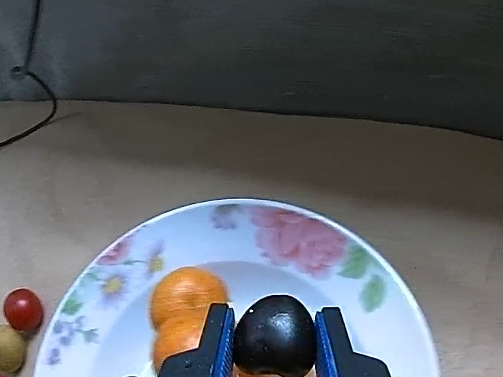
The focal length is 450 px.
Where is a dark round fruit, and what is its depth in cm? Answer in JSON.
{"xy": [273, 346], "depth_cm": 11.1}
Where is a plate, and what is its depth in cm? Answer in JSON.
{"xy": [382, 330], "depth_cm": 16.1}
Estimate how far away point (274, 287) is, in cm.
19.4
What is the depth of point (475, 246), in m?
0.187
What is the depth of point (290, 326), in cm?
11.4
